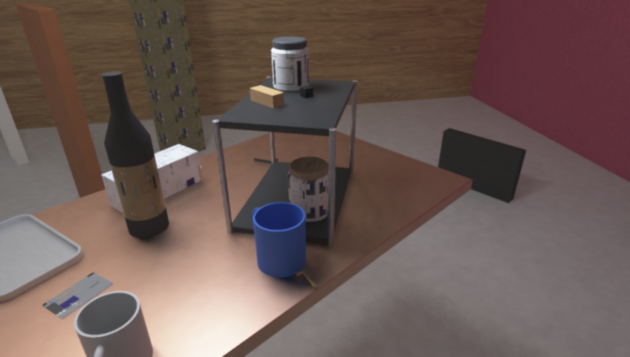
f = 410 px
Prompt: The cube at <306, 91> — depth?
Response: Depth: 77 cm.

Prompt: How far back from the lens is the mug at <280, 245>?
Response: 64 cm from the camera.

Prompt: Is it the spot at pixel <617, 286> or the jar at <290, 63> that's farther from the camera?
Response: That would be the spot at pixel <617, 286>.

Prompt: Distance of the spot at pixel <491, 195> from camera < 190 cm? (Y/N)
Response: N

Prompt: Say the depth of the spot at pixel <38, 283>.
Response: 66 cm from the camera.

